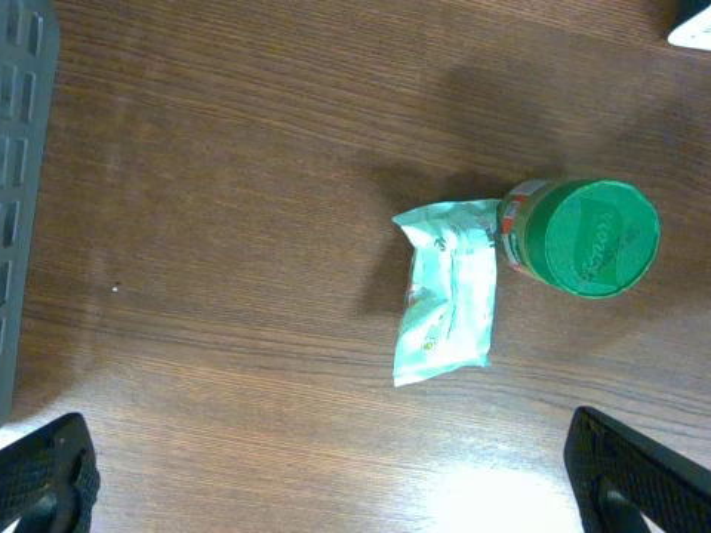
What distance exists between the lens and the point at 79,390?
1.131 feet

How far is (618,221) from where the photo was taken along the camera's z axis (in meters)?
0.271

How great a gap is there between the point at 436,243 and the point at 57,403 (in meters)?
0.299

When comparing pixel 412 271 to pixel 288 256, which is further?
pixel 288 256

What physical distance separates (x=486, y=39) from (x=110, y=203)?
281 millimetres

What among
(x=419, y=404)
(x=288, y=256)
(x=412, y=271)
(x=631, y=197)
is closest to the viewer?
(x=631, y=197)

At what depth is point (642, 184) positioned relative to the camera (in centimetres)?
35.6

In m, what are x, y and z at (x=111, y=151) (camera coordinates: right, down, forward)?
(-0.166, -0.078, 0.319)

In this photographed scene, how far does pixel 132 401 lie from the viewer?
13.78 inches

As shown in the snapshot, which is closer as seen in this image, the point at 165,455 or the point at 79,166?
the point at 79,166

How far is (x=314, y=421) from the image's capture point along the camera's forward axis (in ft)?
1.199

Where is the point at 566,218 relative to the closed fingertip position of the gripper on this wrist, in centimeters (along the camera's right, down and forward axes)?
(12.1, -6.0, 17.3)

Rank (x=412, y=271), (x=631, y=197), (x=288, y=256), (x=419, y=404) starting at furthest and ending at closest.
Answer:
(x=419, y=404) > (x=288, y=256) > (x=412, y=271) > (x=631, y=197)

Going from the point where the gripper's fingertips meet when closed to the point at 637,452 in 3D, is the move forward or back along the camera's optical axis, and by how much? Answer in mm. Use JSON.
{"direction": "back", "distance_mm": 18}

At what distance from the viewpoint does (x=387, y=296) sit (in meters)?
0.354

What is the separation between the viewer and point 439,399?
37.1cm

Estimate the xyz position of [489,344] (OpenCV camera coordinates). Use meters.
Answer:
(0.093, 0.054, 0.339)

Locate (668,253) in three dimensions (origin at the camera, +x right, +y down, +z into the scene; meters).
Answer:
(0.234, -0.009, 0.367)

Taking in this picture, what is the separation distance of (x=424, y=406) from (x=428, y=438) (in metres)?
0.028

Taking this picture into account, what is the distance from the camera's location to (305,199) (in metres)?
0.336

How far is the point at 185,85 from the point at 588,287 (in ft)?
0.926

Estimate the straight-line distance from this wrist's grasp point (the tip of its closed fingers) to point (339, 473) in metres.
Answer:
0.308

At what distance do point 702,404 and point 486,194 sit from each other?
24.9cm

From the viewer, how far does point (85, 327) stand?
0.337 m

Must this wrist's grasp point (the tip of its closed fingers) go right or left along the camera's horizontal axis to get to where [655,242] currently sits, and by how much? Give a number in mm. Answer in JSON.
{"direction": "right", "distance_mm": 173}

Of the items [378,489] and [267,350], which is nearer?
[267,350]

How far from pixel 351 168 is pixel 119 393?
0.238 metres
